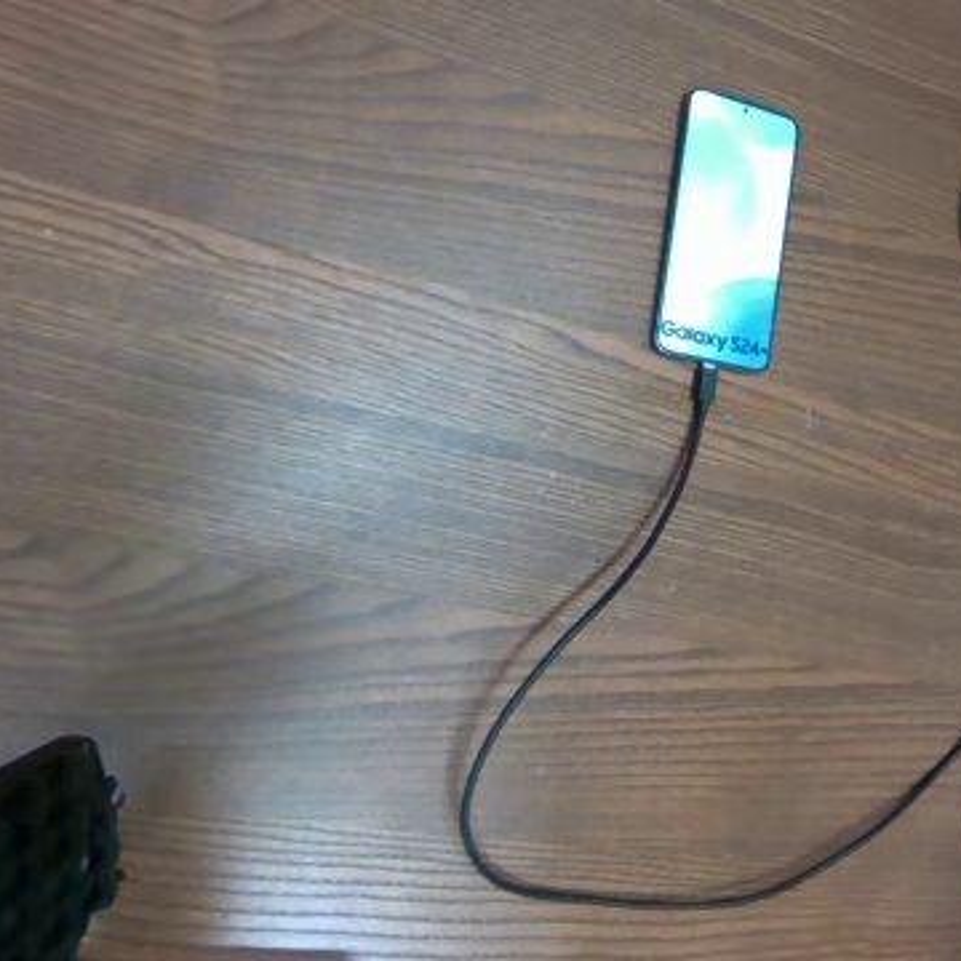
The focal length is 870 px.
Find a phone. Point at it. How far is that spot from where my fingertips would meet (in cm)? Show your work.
Where the fingertips would meet: pixel (522, 789), depth ≈ 9.5 cm
Phone: pixel (727, 230), depth ≈ 50.1 cm
Ahead = object depth - fingertip depth = 50.1 - 9.5 = 40.6 cm
Right of the fingertips ≈ 11.4 cm
Down from the fingertips ≈ -17.9 cm
Straight-line distance = √(ahead² + right² + down²) = √(40.6² + 11.4² + (-17.9)²) = 45.8 cm
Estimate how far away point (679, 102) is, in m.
0.502
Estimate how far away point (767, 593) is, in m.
0.521
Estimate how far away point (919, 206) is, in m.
0.558
